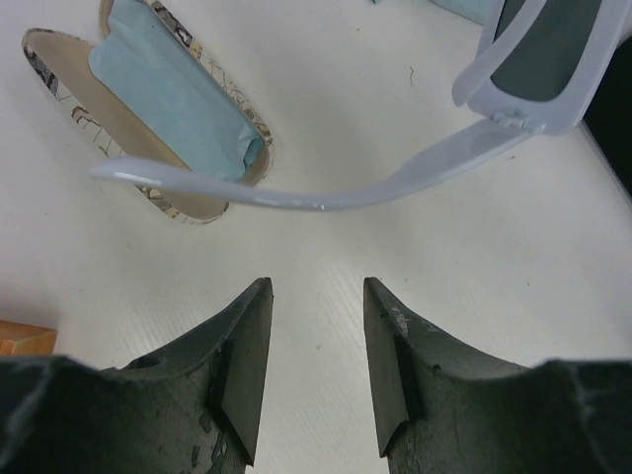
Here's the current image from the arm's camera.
How much approach distance remains between the fingertips and the light-blue cloth at [143, 64]?
18.7 centimeters.
By how much, and which way, is the light-blue cloth at [143, 64] off to the side of the gripper?
12.3 centimeters left.
How far are the pincers' tips from the patterned case at [82, 118]?
18.3 centimeters.
